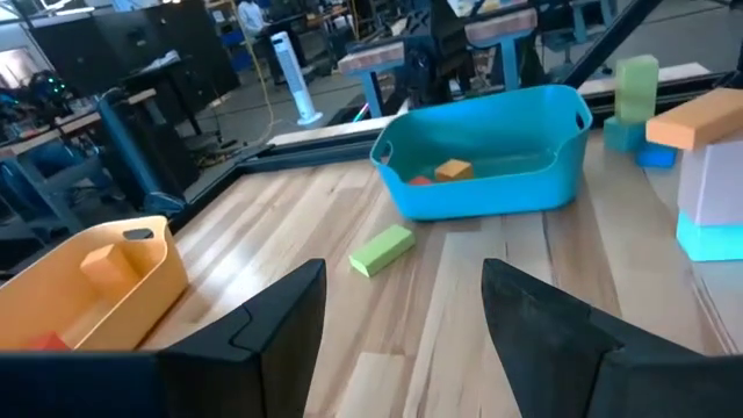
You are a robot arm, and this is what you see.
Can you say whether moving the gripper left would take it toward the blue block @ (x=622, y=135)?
No.
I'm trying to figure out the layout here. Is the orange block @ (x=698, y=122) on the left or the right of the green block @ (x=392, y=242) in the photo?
Right.
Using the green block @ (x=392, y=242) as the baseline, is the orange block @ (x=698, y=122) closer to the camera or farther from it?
Closer.
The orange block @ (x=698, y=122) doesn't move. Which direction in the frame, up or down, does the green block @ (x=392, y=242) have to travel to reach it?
Up.
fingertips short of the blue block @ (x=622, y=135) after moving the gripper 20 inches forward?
No.
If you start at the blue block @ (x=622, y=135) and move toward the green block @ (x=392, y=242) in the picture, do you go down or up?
Down.
